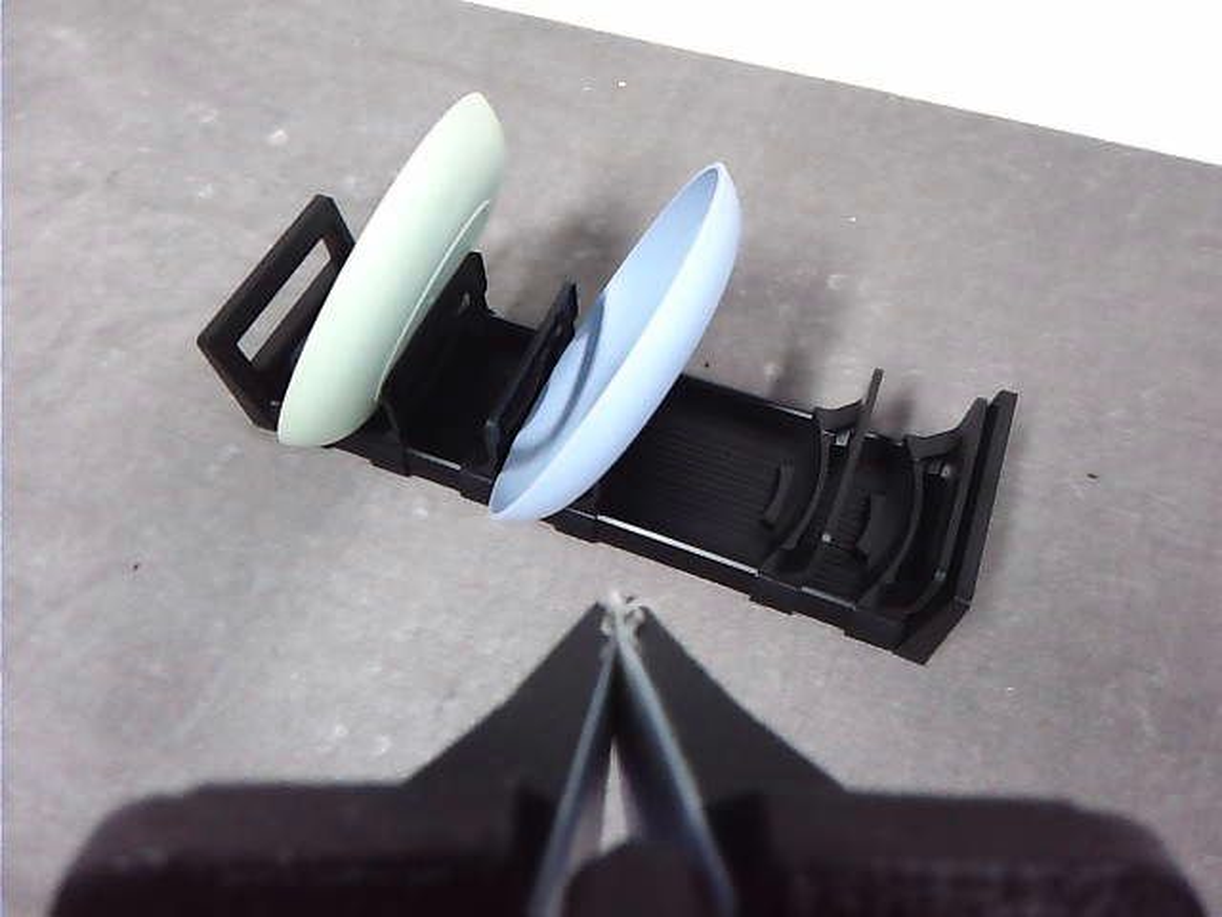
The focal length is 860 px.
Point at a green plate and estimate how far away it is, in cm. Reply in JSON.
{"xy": [392, 266], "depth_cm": 35.2}
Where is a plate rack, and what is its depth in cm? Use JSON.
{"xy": [900, 516], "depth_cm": 44.9}
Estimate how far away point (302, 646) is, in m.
0.44
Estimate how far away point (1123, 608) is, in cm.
44.0
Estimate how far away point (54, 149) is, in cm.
63.4
